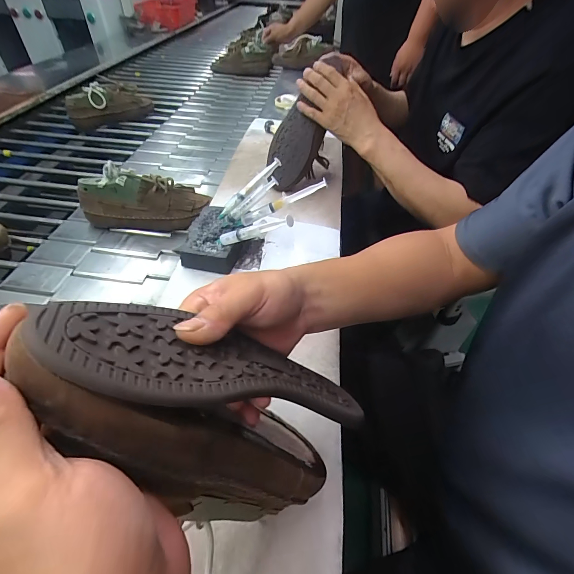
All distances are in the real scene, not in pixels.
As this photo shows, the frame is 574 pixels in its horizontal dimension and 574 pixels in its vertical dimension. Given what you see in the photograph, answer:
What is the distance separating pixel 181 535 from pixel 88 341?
0.340ft

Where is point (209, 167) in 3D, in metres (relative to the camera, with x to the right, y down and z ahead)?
(-0.206, -0.316, 0.870)

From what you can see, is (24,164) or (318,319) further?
(24,164)

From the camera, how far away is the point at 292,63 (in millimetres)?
1380

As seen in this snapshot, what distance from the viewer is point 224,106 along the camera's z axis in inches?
45.59

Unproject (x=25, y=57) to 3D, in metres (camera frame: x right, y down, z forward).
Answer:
(-1.475, -1.296, 1.846)

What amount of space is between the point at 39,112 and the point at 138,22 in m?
1.342

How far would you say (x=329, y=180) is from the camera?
729 millimetres

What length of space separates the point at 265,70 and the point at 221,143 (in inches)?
29.12

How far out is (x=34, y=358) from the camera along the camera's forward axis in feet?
0.446

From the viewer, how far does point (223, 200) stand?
678 mm

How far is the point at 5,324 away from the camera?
15.3 cm

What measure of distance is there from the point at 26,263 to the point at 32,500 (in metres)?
0.601

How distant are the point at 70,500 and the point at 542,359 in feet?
0.972

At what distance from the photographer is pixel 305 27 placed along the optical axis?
154.9cm

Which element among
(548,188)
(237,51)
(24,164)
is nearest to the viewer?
(548,188)

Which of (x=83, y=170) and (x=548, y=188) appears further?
(x=83, y=170)

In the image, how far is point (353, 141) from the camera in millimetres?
592

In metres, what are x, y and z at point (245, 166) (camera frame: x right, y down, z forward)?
(-0.094, -0.274, 0.747)

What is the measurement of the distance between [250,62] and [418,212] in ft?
4.140

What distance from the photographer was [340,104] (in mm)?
578

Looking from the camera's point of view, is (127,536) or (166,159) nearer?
(127,536)

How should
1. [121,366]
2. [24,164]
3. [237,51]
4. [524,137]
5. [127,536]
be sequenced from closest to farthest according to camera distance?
[127,536] < [121,366] < [524,137] < [24,164] < [237,51]
